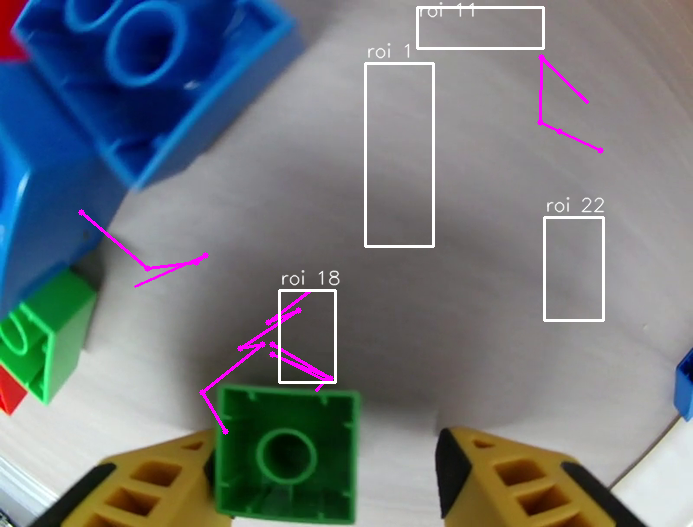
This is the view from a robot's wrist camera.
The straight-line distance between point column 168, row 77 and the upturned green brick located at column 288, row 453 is 3.1 inches.
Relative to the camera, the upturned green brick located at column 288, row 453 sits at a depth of 3.0 inches.
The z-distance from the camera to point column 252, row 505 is 2.4 inches.
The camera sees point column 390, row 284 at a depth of 3.0 inches.
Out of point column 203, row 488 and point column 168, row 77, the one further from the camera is point column 203, row 488.
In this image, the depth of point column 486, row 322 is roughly 3.2 inches.
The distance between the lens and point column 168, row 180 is 2.6 inches.
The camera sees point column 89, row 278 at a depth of 2.9 inches.
